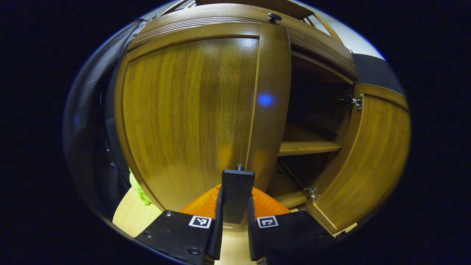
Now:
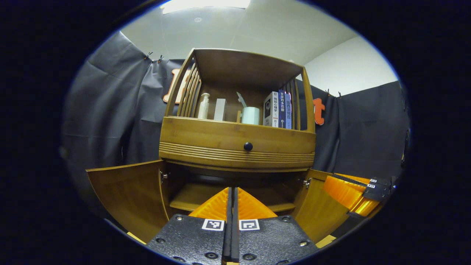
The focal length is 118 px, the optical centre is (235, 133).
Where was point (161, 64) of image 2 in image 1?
out of view
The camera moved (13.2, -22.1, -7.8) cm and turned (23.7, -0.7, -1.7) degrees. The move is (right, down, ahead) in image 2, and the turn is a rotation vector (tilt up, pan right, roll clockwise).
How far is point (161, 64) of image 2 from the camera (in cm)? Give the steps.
In image 1: out of view, so can't triangulate
Depth by eye ~ 68.6 cm
